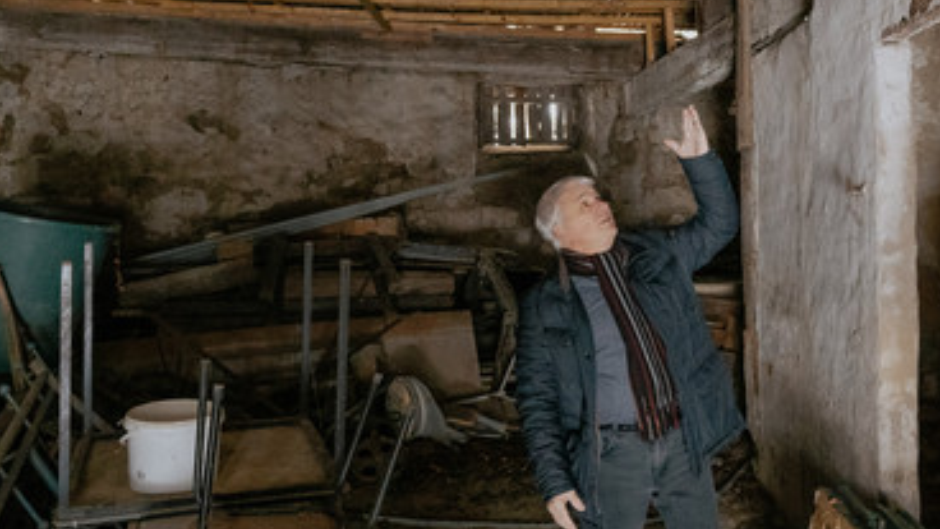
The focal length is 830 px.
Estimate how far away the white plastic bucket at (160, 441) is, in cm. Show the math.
Opposite edges: (161, 399), (161, 496)
True size ≈ 29.7 cm
Size in the image = 496 − 399 = 97 px
Distance from the camera = focal length × true size / size in the image = 830 × 29.7 / 97 = 254.1 cm
